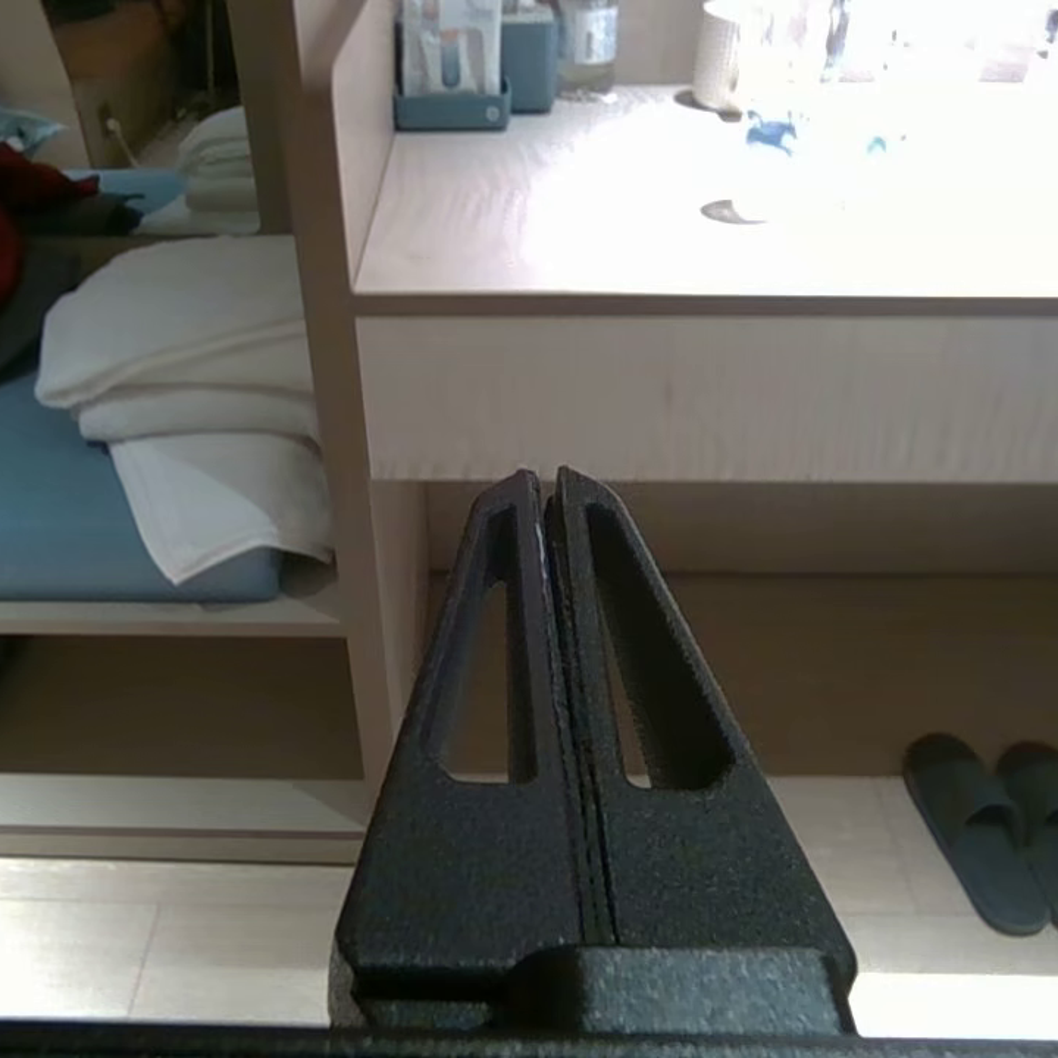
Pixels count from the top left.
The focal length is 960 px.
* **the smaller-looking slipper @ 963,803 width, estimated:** 10 cm
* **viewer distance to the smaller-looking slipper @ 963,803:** 116 cm
